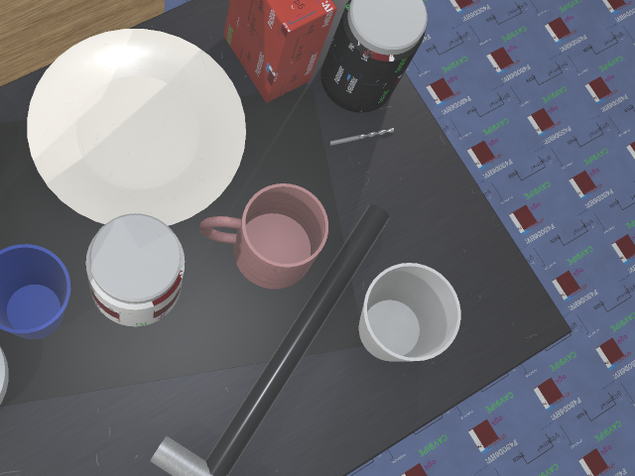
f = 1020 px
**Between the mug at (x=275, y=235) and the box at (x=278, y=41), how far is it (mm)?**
approx. 195 millimeters

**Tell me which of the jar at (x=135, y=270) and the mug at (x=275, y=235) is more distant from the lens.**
the mug

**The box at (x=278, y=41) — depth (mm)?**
approx. 939 millimeters

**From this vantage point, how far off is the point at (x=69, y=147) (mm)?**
approx. 1004 millimeters

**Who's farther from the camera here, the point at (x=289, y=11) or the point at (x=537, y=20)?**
the point at (x=537, y=20)

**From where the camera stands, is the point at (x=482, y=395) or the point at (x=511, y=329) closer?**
the point at (x=511, y=329)

